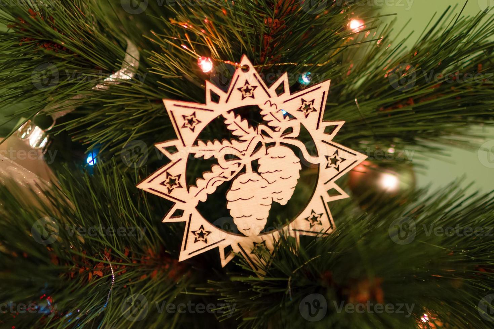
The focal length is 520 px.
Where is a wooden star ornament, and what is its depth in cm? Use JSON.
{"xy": [242, 170], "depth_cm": 22.2}
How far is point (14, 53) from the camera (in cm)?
19.8
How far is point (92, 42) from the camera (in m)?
0.20
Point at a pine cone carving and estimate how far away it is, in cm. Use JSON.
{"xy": [249, 202], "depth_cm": 21.3}
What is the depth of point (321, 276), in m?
0.18
